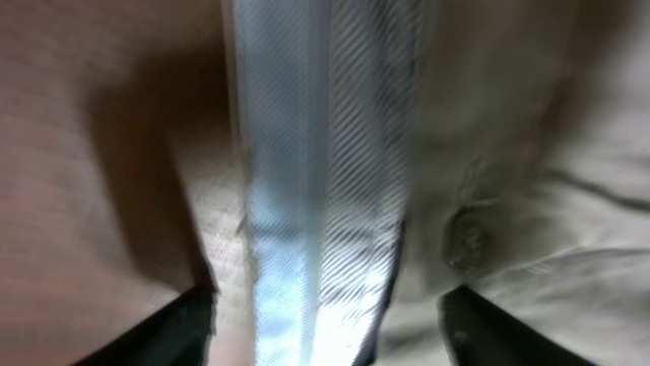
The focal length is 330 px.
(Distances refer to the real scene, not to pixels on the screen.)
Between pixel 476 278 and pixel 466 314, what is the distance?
31 mm

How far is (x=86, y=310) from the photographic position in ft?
0.292

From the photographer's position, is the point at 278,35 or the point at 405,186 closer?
the point at 278,35

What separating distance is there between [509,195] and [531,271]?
3.5 centimetres

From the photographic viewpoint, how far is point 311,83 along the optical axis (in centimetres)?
7.1

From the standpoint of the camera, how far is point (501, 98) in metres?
0.081

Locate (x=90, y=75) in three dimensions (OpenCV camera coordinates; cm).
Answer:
(-4.6, -2.1, 6.4)

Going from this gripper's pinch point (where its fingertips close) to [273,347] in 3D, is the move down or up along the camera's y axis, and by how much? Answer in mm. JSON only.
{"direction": "down", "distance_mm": 20}

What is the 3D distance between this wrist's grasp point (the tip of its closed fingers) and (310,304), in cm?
0.7

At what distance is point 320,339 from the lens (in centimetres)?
11.0

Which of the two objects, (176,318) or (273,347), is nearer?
(176,318)

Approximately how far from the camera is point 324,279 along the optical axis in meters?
0.096

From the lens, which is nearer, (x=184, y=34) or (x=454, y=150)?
(x=184, y=34)

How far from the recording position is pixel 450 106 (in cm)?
8.0

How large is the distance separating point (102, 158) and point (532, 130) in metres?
0.106

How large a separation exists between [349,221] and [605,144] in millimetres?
78

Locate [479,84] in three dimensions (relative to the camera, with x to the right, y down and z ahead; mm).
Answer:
(37, -24, 79)

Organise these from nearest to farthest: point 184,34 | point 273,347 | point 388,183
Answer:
point 184,34, point 388,183, point 273,347

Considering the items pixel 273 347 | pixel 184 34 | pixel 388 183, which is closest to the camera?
pixel 184 34

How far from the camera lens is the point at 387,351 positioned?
12.1 cm

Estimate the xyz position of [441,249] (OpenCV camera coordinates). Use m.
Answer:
(0.034, 0.020, 0.099)

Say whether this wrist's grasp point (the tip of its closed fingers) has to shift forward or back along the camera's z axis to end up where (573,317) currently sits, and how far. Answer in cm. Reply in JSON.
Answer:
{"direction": "forward", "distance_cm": 3.6}

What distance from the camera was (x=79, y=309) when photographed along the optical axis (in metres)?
0.088

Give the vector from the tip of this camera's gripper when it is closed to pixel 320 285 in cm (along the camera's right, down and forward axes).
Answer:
(-0.1, -0.4, 0.2)

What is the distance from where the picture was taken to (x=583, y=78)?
0.084 meters

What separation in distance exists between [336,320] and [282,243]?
37mm

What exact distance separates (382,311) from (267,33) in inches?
3.50
